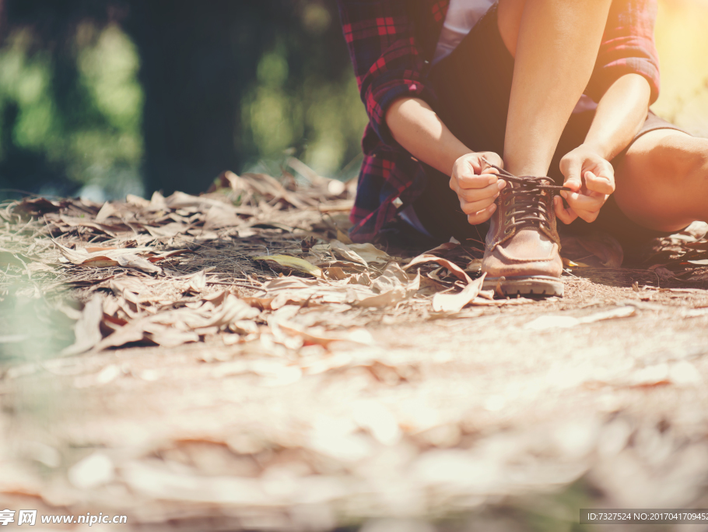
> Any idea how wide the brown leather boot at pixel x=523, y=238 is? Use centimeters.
Probably around 9.6 cm.
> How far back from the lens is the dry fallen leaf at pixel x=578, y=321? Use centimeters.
61.3 cm from the camera.
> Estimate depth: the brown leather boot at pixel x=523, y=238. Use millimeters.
Depth: 719 mm.
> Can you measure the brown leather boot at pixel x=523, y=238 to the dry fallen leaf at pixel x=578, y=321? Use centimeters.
That's roughly 14.6 cm.
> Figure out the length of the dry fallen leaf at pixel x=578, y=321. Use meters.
Probably 0.124 m.
